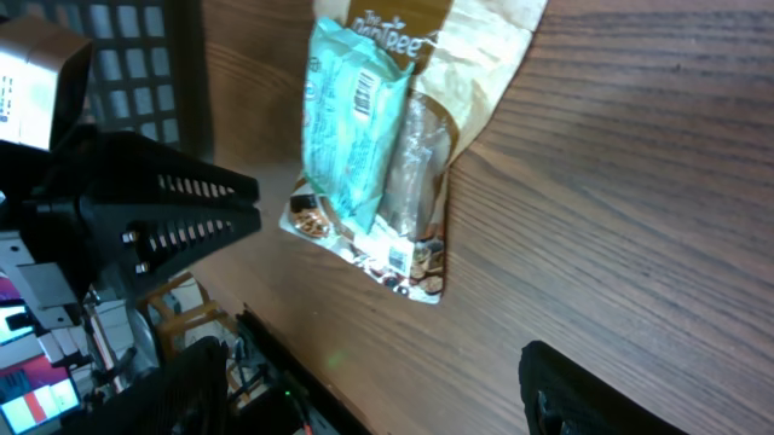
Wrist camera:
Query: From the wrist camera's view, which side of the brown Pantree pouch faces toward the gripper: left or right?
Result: left
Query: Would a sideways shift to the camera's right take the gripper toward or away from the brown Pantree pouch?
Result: toward
